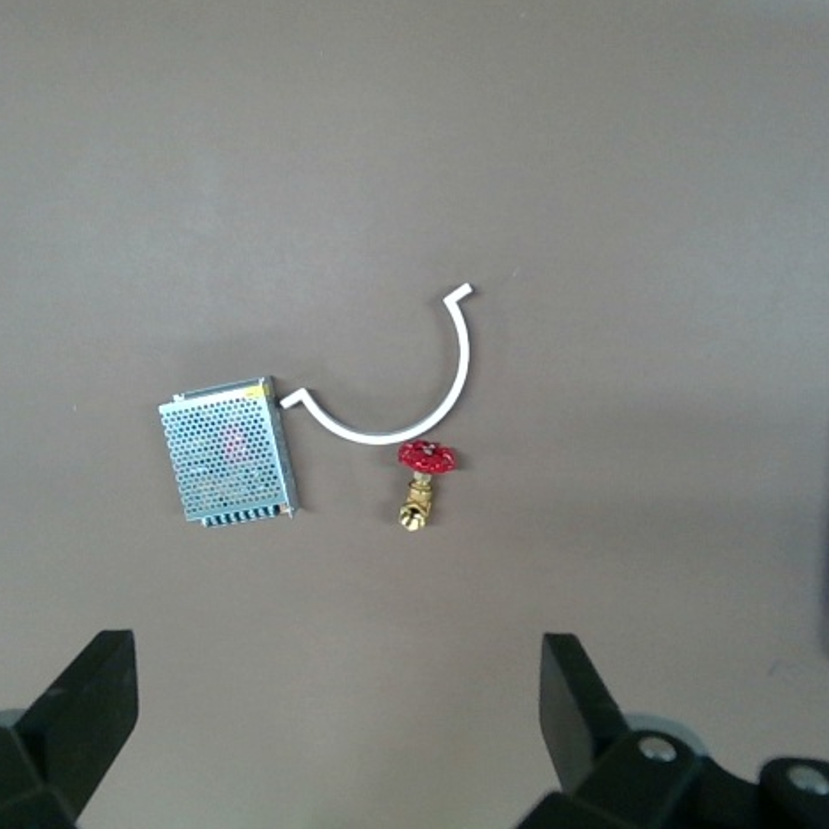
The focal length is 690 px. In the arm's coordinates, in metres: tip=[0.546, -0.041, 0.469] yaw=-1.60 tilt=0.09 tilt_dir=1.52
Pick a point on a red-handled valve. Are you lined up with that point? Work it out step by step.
Red-handled valve: at (420, 456)
Where the gripper would land: (416, 436)
Offset right in the image: about 0.004 m
Offset up in the image: about -0.015 m
Image right, in the arm's axes = (cos(yaw), sin(yaw)) = (cos(-1.60), sin(-1.60)) = (-0.029, -1.000)
Image up, in the arm's axes = (-sin(yaw), cos(yaw)) = (1.000, -0.029)
Move = offset right * image right + offset up * image up = 0.004 * (-0.029, -1.000) + (-0.015) * (1.000, -0.029) = (-0.015, -0.004) m
New position = tip + move = (0.546, -0.041) + (-0.015, -0.004) = (0.531, -0.045) m
Length of the move = sqrt((-0.015)^2 + (-0.004)^2) = 0.016 m
Lined up (within 0.02 m)? 0.016 < 0.02, so yes
